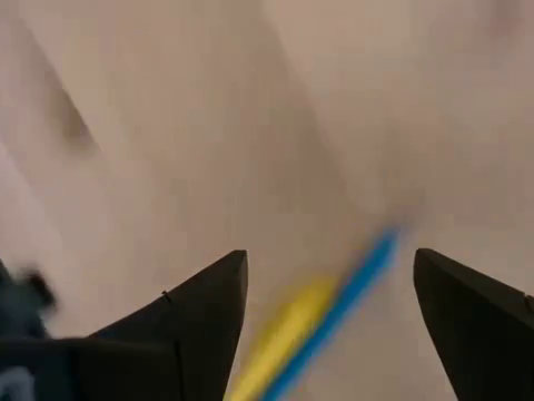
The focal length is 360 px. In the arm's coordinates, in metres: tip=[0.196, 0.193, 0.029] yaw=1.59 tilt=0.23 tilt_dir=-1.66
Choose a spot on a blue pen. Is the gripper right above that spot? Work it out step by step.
Blue pen: at (378, 257)
Going straight down, the gripper lands at: (343, 219)
Offset right in the picture ≈ 0.015 m
Offset up in the picture ≈ -0.015 m
Picture right, in the arm's axes = (cos(yaw), sin(yaw)) = (cos(1.59), sin(1.59)) = (-0.019, 1.000)
Picture up, in the arm's axes = (-sin(yaw), cos(yaw)) = (-1.000, -0.019)
Move = offset right × picture right + offset up × picture up = 0.015 × (-0.019, 1.000) + (-0.015) × (-1.000, -0.019) = (0.015, 0.015) m
New position = tip + move = (0.196, 0.193) + (0.015, 0.015) = (0.211, 0.208) m
Distance to move = √(0.015² + 0.015²) = 0.021 m
Lined up (within 0.02 m)? 0.021 ≥ 0.02, so no
